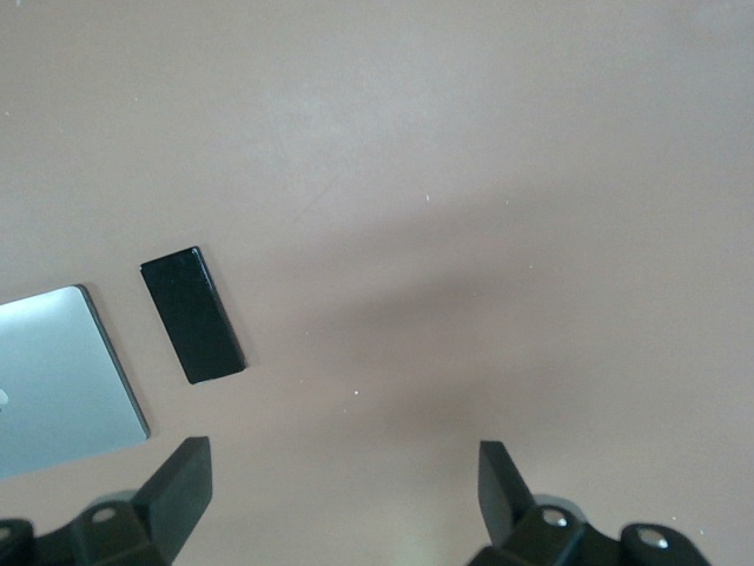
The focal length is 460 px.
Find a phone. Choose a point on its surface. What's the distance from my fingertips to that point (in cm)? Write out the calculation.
Where the fingertips would meet: pixel (349, 450), depth ≈ 16.4 cm
Phone: pixel (182, 288), depth ≈ 52.8 cm
Ahead = object depth − fingertip depth = 52.8 − 16.4 = 36.4 cm
Right of the fingertips ≈ -21.9 cm
Down from the fingertips ≈ -5.6 cm
Total distance = √(ahead² + right² + down²) = √(36.4² + (-21.9)² + (-5.6)²) = 42.8 cm
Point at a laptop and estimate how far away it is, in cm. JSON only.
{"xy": [68, 407], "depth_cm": 56.1}
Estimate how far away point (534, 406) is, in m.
0.57
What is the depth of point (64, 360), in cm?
54.5
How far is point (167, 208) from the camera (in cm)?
51.0
